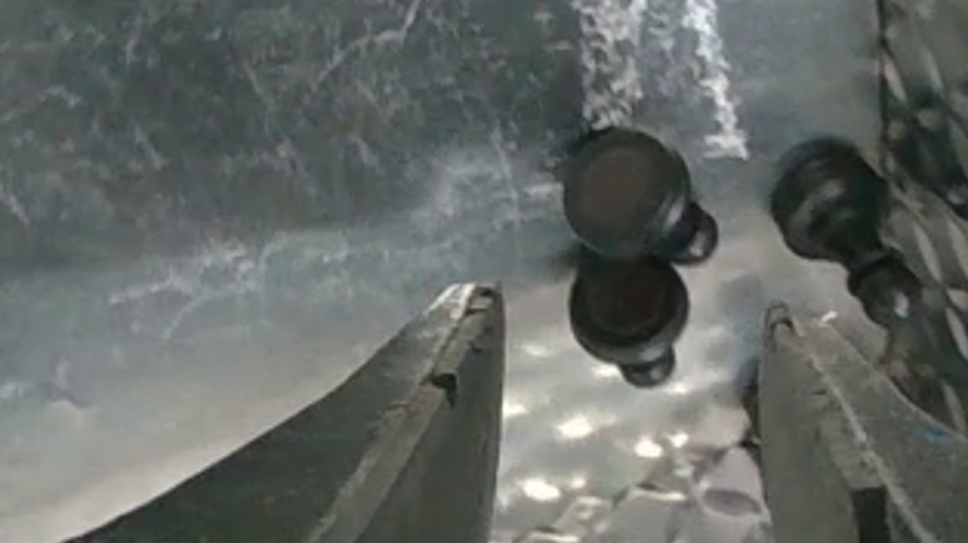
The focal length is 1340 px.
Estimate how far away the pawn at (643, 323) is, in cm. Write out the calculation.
Physical span ≈ 1.5 cm
Edge pixels: (571, 323), (685, 323)
Span in pixels = 685 − 571 = 114 px
Distance = focal length × physical span / span in pixels = 1340 × 1.5 / 114 = 17.6 cm
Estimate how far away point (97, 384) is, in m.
0.161
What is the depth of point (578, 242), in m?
0.176
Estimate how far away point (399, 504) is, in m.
0.090
